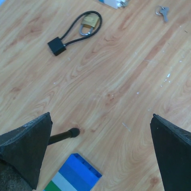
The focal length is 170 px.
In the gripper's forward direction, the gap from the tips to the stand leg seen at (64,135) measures 6 cm.
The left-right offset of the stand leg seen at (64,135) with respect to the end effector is 7 cm to the left.
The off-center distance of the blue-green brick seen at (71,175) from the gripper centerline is 5 cm to the left.
